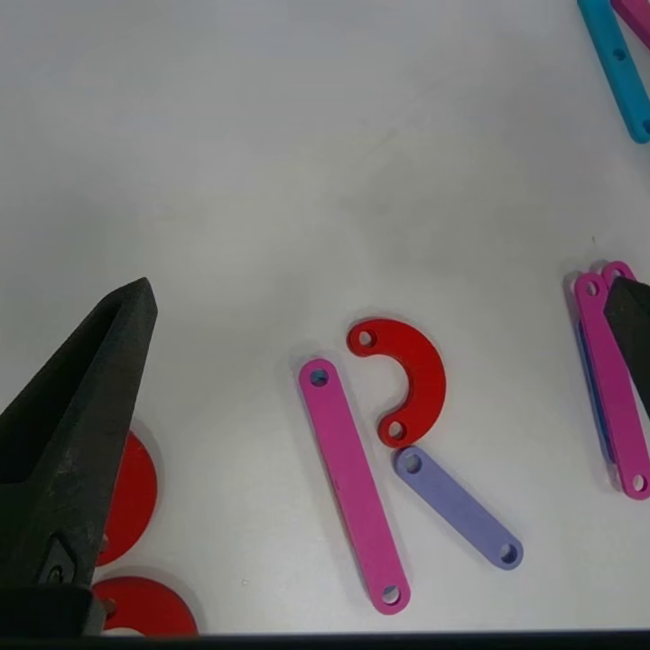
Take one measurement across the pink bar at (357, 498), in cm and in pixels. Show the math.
Physical size ≈ 13.2 cm
Edge pixels: (312, 360), (395, 612)
Size in pixels = √((395 - 312)² + (612 - 360)²) = 265 px
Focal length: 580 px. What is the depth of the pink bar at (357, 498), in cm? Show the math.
Distance from the camera = focal length × physical size / size in pixels = 580 × 13.2 / 265 = 28.9 cm
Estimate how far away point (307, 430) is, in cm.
30.0
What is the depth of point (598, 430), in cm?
33.4
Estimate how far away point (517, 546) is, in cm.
31.0
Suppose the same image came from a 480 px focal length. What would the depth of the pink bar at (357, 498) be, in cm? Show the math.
Distance from the camera = focal length × physical size / size in pixels = 480 × 13.2 / 265 = 23.9 cm
